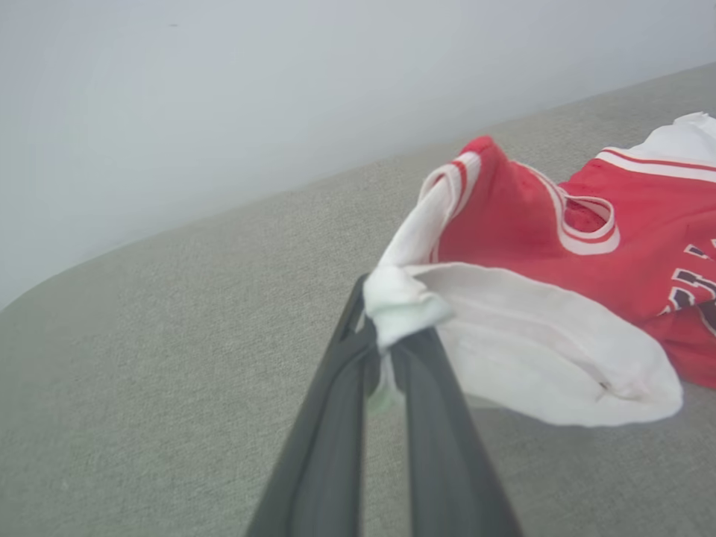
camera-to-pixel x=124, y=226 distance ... 24.0 in
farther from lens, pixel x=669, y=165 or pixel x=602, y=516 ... Pixel x=669, y=165
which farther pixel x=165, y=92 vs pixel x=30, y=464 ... Pixel x=165, y=92
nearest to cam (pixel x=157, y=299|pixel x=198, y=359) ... Pixel x=198, y=359
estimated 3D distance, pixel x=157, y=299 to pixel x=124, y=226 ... 13.6 in
